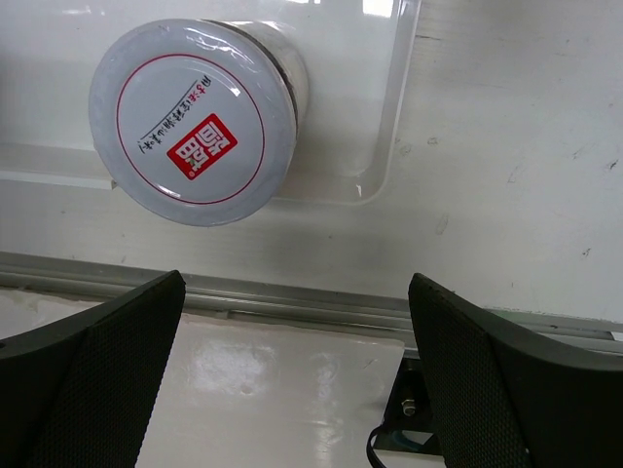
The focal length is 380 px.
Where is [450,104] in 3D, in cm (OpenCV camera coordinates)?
(7.2, -7.0, 19.8)

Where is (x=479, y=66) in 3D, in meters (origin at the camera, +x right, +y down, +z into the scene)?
(0.084, -0.086, 0.188)

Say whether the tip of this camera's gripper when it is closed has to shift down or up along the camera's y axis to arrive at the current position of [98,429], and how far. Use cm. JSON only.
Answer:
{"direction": "down", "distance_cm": 3.0}

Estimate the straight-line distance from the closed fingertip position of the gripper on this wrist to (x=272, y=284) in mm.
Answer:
114

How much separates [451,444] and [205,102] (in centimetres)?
11.8

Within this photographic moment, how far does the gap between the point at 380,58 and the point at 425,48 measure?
23 millimetres

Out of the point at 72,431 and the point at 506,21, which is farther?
the point at 506,21

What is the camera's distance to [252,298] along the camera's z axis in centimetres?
26.8

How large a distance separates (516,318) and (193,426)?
10.84 inches

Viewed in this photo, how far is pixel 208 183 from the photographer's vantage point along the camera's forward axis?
120mm

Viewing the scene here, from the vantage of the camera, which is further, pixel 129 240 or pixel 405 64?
pixel 129 240

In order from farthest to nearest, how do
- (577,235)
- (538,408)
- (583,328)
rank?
(583,328) > (577,235) > (538,408)

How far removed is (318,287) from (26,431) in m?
0.20

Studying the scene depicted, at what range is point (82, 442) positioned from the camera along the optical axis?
8.5 centimetres

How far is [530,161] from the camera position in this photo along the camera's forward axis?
0.686 ft

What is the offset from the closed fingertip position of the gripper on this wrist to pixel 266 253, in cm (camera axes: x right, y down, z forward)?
(-2.3, -0.7, 9.8)

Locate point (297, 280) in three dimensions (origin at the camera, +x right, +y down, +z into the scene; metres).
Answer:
(-0.010, 0.027, 0.257)

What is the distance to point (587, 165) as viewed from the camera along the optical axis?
8.21 inches

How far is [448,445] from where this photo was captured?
10.7 cm

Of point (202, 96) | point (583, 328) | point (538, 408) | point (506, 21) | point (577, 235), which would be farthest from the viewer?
point (583, 328)

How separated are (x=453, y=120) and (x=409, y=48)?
0.144 feet

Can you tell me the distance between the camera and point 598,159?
0.21 m

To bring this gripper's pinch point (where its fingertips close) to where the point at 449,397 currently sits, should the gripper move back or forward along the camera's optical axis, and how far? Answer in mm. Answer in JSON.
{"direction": "back", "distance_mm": 42}

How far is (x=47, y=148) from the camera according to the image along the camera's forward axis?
0.21m

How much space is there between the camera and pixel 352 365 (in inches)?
11.17

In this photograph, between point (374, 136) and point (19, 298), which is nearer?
point (374, 136)

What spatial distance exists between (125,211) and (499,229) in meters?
0.23
